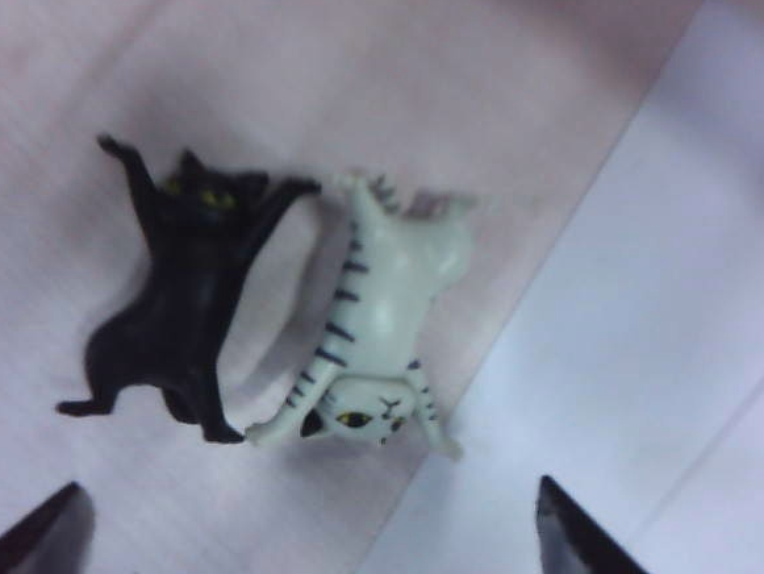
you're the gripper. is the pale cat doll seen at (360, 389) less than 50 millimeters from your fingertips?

yes

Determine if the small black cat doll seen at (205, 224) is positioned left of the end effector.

yes

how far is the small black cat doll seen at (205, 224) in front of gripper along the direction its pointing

40 millimeters

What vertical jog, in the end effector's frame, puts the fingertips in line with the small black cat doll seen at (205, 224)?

up by 26 millimeters

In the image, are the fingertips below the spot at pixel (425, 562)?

no

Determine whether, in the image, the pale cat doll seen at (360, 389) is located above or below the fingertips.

above

